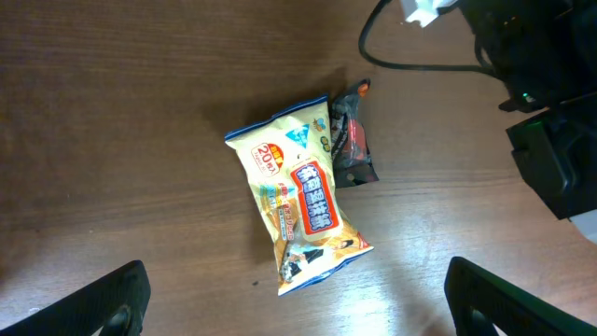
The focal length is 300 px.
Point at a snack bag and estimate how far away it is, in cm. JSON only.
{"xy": [283, 146], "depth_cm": 35.8}
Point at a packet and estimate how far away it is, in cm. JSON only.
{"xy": [351, 155], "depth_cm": 37.9}
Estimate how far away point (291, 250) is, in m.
0.353
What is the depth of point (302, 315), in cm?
42.8
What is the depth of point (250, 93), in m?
0.370
